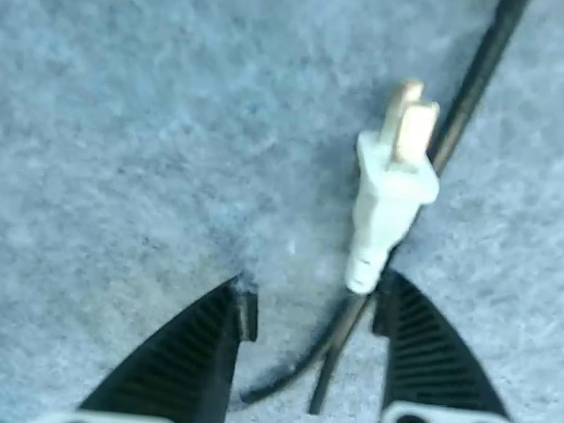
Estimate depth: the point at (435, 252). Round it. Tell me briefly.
Roughly 12 cm from the viewpoint.
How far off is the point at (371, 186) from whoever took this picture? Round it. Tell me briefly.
Maybe 10 cm.
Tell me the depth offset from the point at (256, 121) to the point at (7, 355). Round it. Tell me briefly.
By about 4 cm.
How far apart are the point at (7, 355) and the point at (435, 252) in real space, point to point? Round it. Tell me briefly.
About 14 cm apart.
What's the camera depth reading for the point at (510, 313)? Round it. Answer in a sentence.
The camera is 13 cm from the point at (510, 313).
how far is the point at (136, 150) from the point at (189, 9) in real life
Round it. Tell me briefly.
About 4 cm.
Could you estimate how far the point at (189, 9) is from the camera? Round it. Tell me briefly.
Around 9 cm.
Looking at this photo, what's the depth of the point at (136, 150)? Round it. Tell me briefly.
Roughly 11 cm.
